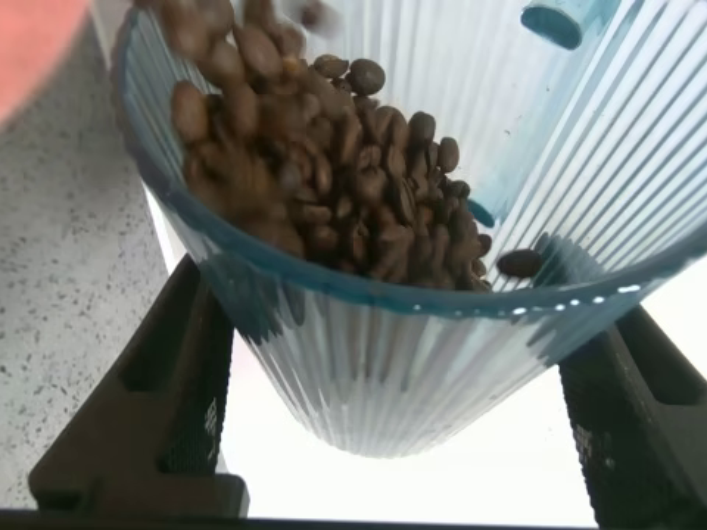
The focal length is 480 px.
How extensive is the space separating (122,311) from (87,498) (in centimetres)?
20.3

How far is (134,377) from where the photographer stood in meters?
0.079

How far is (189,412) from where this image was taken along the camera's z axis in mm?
76

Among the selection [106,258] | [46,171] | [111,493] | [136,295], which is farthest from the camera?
[136,295]

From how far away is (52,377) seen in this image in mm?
203

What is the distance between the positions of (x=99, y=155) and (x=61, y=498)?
0.185 m

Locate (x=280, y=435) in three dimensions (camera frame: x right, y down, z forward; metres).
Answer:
(-0.058, 0.135, 0.377)

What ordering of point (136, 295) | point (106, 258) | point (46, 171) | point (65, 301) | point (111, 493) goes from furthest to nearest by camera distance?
point (136, 295) > point (106, 258) > point (65, 301) > point (46, 171) > point (111, 493)

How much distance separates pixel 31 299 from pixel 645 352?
0.677 feet

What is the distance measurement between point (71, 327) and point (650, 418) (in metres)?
0.219

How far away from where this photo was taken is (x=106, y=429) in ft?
0.228

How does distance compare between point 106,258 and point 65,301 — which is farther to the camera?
point 106,258

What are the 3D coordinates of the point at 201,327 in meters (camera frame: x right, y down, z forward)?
(-0.028, 0.012, 0.089)

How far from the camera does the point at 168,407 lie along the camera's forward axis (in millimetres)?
73

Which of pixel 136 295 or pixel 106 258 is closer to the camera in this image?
pixel 106 258

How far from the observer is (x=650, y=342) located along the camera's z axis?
0.088 m

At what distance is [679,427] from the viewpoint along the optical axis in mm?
73

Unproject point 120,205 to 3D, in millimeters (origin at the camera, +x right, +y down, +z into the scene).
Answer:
(-113, -29, 230)

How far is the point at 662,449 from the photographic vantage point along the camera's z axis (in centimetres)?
7.1

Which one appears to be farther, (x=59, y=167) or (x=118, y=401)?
(x=59, y=167)

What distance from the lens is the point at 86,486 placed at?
62 mm

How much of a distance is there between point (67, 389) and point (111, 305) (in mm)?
43

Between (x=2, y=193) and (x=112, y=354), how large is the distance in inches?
4.08
